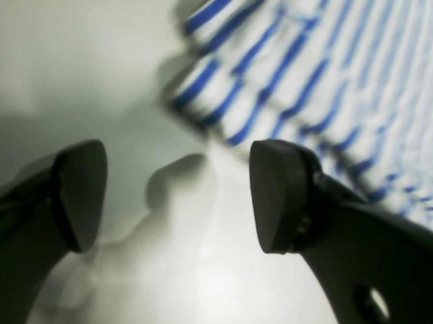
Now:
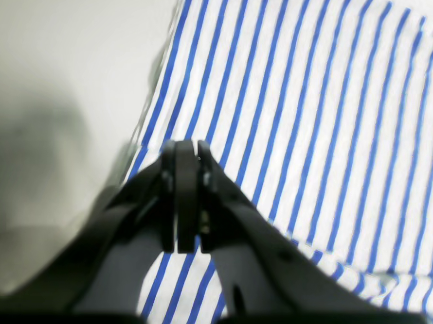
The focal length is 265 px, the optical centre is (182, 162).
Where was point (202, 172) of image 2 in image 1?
on the gripper
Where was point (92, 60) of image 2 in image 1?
out of view
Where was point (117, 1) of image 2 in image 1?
out of view
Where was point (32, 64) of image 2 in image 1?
out of view
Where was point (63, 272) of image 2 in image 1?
on the gripper
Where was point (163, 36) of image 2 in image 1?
out of view
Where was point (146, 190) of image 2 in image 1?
on the gripper
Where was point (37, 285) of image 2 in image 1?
on the gripper
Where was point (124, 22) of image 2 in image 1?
out of view
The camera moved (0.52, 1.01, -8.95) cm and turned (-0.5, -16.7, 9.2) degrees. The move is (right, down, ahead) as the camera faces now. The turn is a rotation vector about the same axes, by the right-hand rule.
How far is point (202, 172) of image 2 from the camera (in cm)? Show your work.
In image 1: it moves with the camera, so can't triangulate
Estimated depth ≈ 9.7 cm
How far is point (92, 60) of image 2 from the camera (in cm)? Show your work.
In image 1: out of view, so can't triangulate
Estimated depth ≈ 22.4 cm
